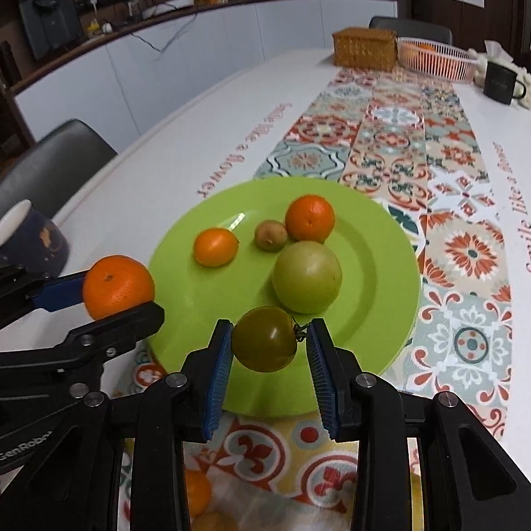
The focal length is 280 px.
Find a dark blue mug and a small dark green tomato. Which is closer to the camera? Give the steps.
Dark blue mug: pixel (30, 244), depth: about 22.4 cm
Small dark green tomato: pixel (264, 339), depth: about 10.4 cm
Compare the depths: 10.4 < 22.4
Answer: small dark green tomato
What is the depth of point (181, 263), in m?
0.23
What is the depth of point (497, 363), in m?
0.15
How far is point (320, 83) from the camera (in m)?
0.53
